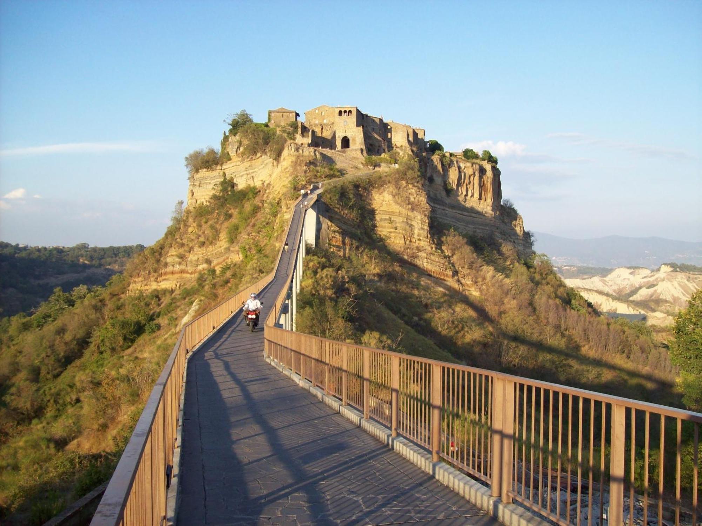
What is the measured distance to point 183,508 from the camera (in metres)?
5.21

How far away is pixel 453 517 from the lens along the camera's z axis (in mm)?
5047

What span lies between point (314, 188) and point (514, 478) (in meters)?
37.8

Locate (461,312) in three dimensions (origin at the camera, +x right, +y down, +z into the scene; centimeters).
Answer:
(738, 329, 3838)

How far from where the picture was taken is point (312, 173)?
45.9 m

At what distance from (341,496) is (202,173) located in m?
53.5

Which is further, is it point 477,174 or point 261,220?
point 477,174

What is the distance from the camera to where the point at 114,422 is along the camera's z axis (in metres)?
20.7

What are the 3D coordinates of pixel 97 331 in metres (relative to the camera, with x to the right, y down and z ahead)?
(-19.65, 5.30, 44.71)

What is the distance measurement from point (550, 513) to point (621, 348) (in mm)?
46021

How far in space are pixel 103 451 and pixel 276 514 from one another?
41.1ft

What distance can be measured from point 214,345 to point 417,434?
11733mm

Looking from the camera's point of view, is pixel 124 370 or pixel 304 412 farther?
pixel 124 370

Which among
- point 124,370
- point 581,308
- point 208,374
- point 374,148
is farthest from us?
point 374,148

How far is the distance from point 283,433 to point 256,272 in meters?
26.8

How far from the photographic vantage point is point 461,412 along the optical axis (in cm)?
585

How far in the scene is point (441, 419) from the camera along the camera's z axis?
702 cm

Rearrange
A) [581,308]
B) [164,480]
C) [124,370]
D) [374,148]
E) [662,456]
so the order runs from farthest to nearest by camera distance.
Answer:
[374,148] > [581,308] > [124,370] > [164,480] > [662,456]

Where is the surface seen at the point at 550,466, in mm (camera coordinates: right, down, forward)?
(1612, 1648, 4673)

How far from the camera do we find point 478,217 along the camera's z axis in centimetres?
6257

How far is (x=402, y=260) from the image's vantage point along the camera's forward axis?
42.0 metres

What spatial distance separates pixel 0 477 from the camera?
61.1ft

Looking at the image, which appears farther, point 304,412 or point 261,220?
point 261,220
